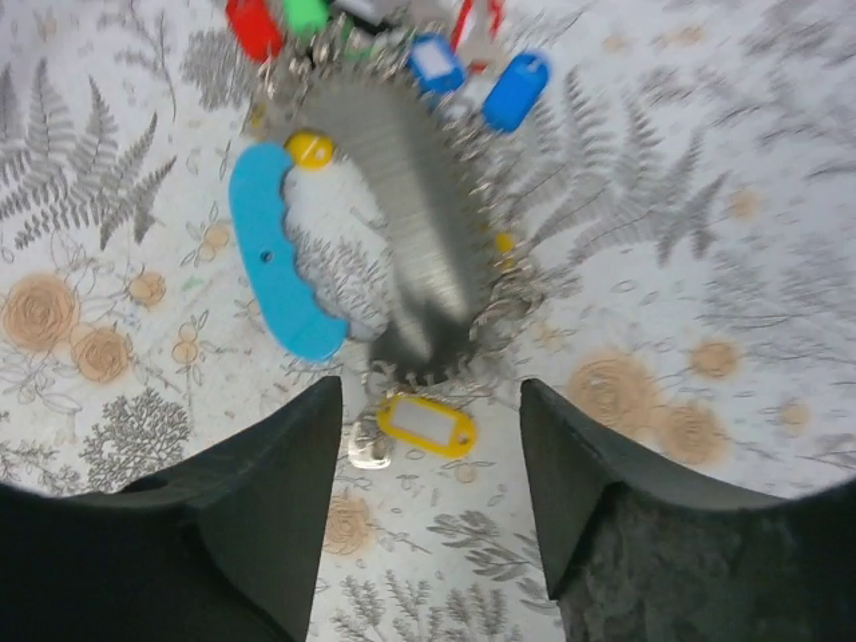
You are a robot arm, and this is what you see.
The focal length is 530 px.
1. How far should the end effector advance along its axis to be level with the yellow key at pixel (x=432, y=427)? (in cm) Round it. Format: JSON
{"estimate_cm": 4}
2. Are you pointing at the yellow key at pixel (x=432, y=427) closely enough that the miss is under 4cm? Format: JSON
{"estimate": false}
